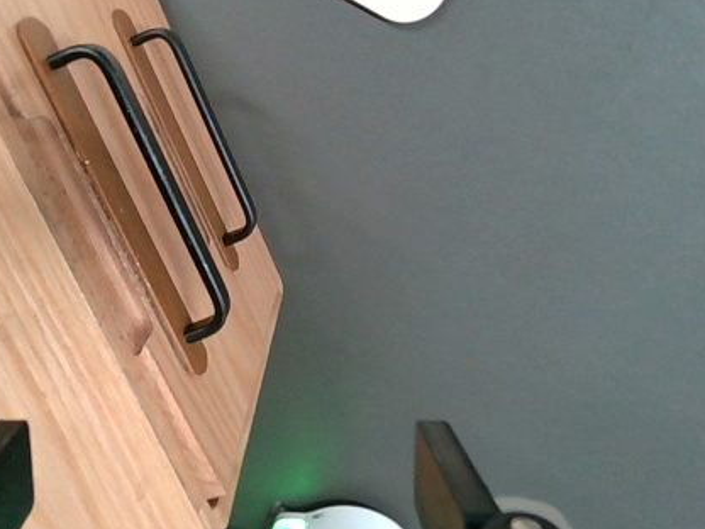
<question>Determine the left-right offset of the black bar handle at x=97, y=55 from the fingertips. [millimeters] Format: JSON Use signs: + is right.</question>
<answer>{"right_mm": -69}</answer>
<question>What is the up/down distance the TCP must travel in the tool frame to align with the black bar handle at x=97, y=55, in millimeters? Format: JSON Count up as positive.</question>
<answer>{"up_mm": 106}</answer>
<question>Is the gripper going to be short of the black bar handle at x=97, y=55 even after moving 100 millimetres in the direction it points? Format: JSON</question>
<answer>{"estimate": true}</answer>
